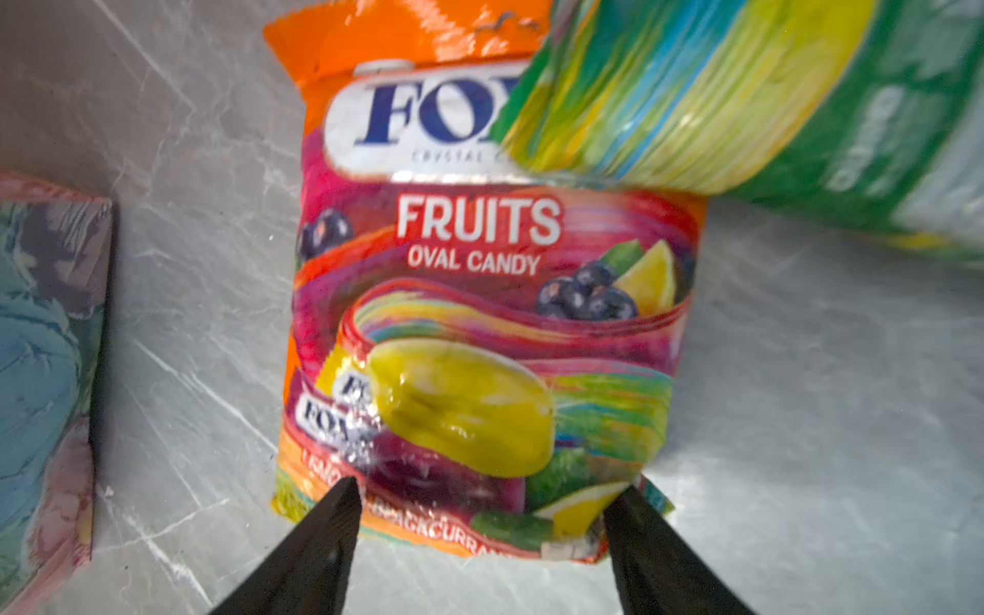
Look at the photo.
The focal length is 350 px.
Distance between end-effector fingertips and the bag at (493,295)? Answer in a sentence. From the end effector fingertips to the bag at (493,295) it is 2.1 inches.
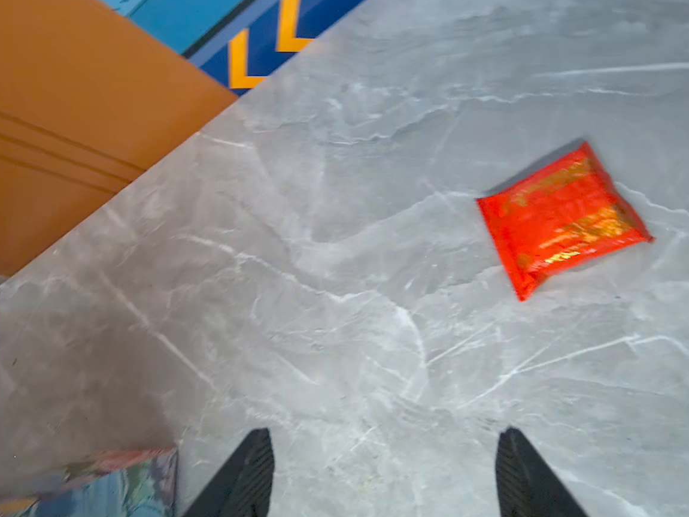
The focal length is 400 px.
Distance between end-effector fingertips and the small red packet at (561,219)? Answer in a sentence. From the end effector fingertips to the small red packet at (561,219) it is 9.6 inches.
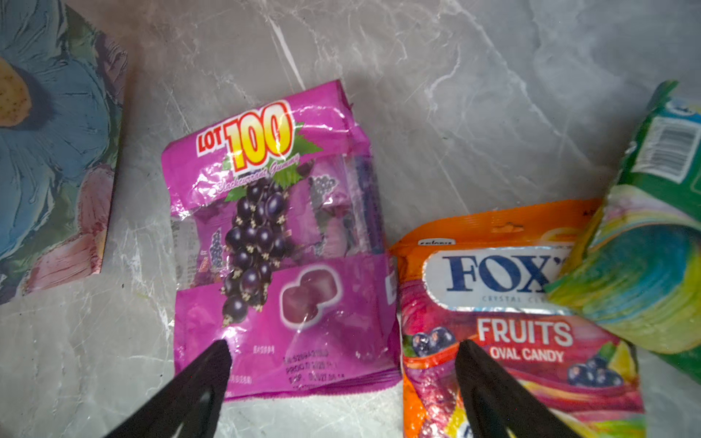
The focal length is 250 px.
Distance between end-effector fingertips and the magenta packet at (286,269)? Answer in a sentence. From the end effector fingertips to the magenta packet at (286,269) it is 2.2 inches.
